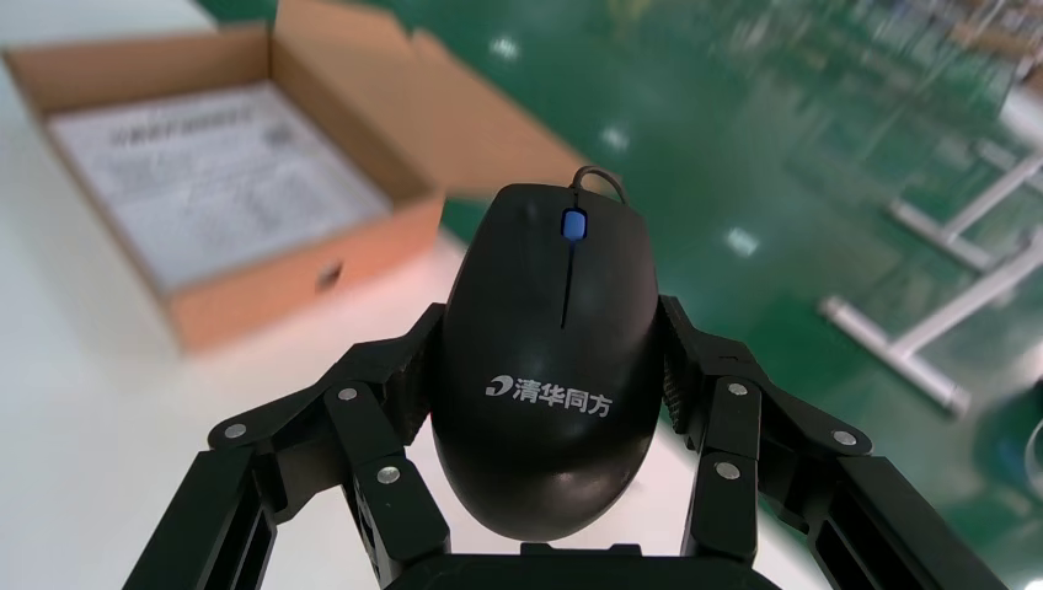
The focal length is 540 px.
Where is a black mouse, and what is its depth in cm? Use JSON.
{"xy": [545, 402], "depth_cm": 12.1}
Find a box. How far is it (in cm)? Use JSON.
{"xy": [436, 135], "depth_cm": 44.8}
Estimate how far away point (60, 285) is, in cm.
31.9
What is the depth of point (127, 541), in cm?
24.9
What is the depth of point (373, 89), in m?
0.45
